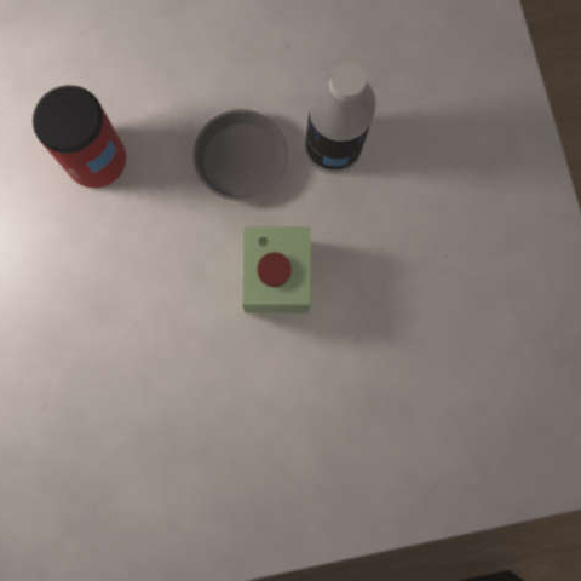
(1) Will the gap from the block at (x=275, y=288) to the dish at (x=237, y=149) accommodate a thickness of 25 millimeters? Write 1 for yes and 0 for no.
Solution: 1
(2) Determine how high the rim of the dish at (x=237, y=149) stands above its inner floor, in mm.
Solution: ~16 millimeters
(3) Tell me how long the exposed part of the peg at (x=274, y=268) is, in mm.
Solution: ~8 millimeters
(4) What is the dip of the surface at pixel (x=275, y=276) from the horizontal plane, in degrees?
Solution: ~0 deg
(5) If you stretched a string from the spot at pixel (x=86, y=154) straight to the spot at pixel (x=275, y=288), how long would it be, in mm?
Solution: ~217 millimeters
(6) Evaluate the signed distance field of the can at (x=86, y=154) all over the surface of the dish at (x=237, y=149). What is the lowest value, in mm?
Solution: ~73 millimeters
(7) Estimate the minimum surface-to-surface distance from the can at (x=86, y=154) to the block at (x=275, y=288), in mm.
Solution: ~150 millimeters
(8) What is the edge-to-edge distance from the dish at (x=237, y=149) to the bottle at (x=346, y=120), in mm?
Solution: ~19 millimeters
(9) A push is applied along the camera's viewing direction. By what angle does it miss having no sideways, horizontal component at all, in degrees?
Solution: ~9 deg
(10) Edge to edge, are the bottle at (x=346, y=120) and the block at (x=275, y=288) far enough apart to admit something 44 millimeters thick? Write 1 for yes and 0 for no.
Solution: 1
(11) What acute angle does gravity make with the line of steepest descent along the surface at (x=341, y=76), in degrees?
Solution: ~90 deg
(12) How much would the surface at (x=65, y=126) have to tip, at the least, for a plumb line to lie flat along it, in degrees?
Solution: ~90 deg
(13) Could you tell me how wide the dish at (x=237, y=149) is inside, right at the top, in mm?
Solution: ~92 millimeters
